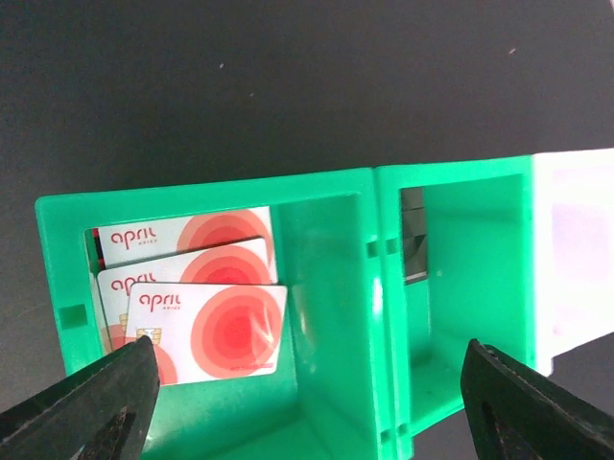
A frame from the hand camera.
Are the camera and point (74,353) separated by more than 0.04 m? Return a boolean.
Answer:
true
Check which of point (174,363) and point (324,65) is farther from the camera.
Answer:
point (324,65)
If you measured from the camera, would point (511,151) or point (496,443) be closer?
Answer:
point (496,443)
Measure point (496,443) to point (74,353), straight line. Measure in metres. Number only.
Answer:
0.113
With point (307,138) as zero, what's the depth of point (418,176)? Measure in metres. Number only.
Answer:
-0.062
